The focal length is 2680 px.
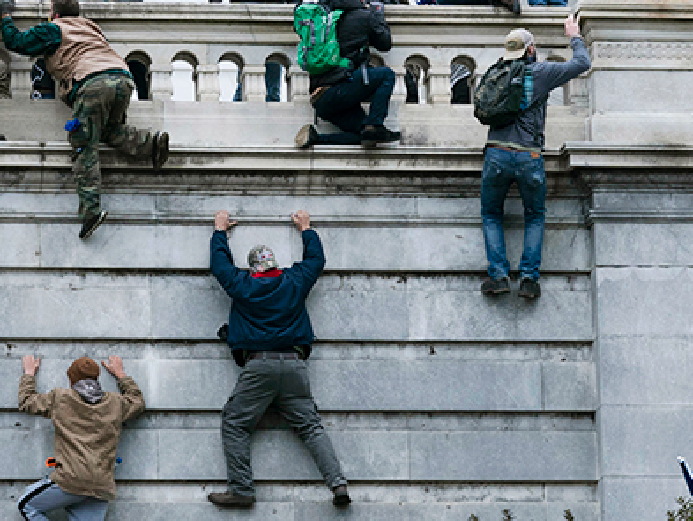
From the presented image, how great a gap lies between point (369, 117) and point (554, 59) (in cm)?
176

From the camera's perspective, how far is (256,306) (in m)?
22.3

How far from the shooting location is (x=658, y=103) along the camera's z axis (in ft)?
77.0

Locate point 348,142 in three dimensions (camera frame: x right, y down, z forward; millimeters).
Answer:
(15, -1014, 23101)

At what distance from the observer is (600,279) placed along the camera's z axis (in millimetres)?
23095

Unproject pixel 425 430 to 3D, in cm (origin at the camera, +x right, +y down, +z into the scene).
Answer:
(66, 142, 2272)

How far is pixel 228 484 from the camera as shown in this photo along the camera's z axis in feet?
73.2

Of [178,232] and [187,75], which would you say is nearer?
[178,232]

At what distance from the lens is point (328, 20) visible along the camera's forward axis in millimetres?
22899

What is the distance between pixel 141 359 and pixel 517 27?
445 centimetres

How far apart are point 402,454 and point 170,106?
11.8 ft

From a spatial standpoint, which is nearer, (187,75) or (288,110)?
(288,110)

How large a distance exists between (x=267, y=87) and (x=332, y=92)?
0.87 m

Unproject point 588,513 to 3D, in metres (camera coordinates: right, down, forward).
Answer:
(2.01, 2.10, 22.68)

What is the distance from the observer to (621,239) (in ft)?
76.0

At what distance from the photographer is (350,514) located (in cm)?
2243

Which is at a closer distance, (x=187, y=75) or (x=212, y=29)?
(x=212, y=29)

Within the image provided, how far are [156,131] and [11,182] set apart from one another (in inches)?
52.7

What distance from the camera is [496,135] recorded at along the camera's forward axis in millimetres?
22803

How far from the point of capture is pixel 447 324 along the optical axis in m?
22.9

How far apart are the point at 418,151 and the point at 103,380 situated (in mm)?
3332
